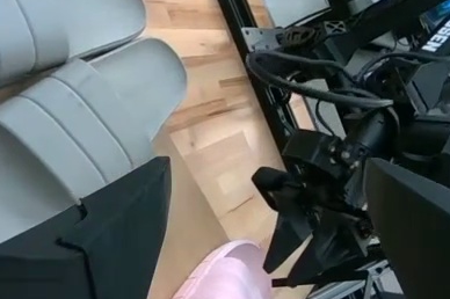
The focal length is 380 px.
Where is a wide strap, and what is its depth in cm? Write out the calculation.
Pixel: (67, 117)
Edges: (35, 156), (123, 102)
Size in the image = √((123 − 35)² + (156 − 102)²) = 103 px
True size ≈ 7.1 cm
Distance from the camera = focal length × true size ÷ size in the image = 380 × 7.1 ÷ 103 = 26.2 cm
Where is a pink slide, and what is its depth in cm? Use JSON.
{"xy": [225, 287], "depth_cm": 34.6}
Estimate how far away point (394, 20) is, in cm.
54.7
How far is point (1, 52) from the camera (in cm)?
22.9
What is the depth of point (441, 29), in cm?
44.7
